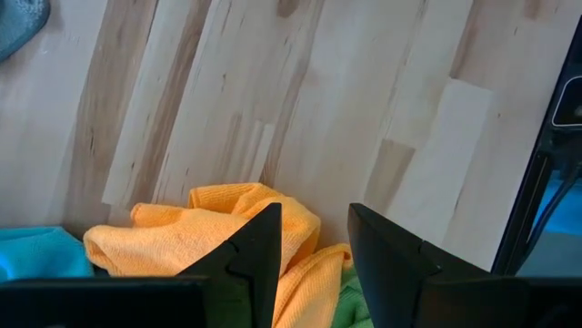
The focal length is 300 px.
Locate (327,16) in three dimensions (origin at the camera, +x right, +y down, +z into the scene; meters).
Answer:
(0.030, -0.131, 0.257)

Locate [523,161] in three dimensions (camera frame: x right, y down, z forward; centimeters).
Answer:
(20.7, -0.4, 26.2)

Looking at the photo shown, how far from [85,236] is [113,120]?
0.338 feet

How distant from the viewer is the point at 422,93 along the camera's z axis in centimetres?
25.9

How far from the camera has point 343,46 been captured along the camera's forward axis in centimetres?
25.8

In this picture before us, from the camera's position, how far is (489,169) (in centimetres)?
26.2

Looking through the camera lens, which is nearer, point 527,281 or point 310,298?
point 527,281

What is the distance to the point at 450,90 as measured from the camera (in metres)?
0.259

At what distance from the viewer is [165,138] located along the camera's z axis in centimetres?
26.2

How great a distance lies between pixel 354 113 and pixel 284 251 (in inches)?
5.28

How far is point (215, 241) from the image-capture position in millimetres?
206

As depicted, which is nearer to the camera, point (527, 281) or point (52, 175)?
point (527, 281)

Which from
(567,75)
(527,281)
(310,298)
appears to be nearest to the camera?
(527,281)

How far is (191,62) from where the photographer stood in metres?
0.259

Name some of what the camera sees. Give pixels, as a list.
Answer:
- orange towel (223, 231)

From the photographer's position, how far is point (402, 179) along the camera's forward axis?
0.263 m

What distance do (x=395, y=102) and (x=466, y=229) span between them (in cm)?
13.1

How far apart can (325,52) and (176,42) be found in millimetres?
131
